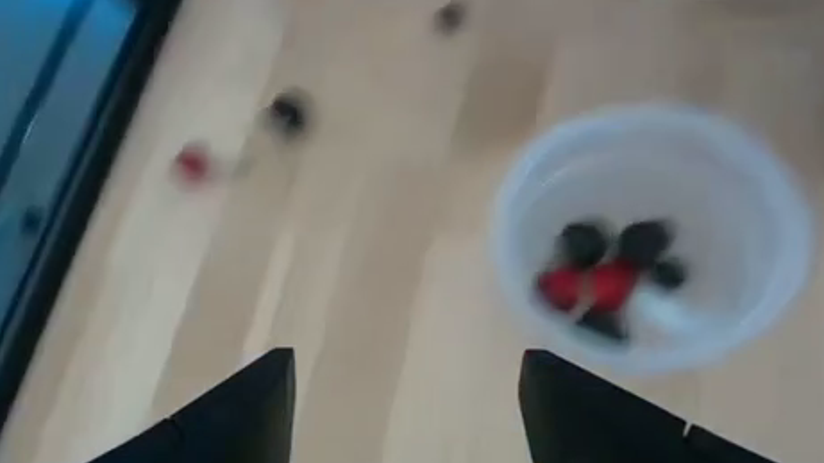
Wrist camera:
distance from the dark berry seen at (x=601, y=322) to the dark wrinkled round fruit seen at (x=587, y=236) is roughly 42 millimetres
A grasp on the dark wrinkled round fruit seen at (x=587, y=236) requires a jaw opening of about 22 millimetres.
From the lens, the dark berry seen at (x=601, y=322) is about 281 millimetres away.
